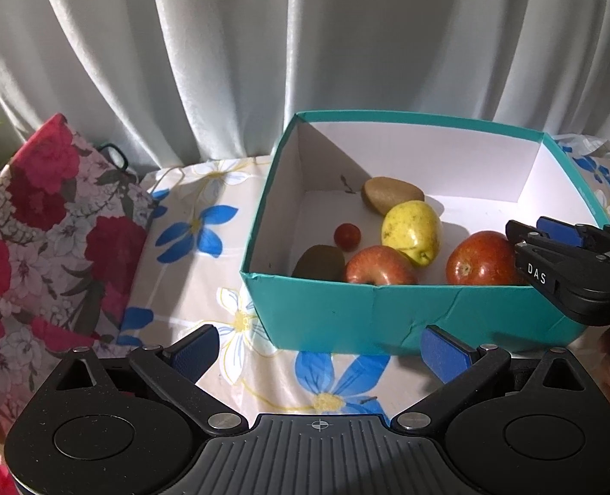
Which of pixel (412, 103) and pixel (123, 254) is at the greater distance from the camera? Pixel (412, 103)
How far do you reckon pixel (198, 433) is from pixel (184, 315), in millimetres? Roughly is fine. 252 millimetres
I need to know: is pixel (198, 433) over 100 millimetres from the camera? No
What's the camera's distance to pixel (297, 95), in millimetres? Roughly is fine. 374 millimetres
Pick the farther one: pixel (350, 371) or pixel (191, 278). Pixel (191, 278)
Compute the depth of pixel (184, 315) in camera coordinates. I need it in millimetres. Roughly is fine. 293 millimetres
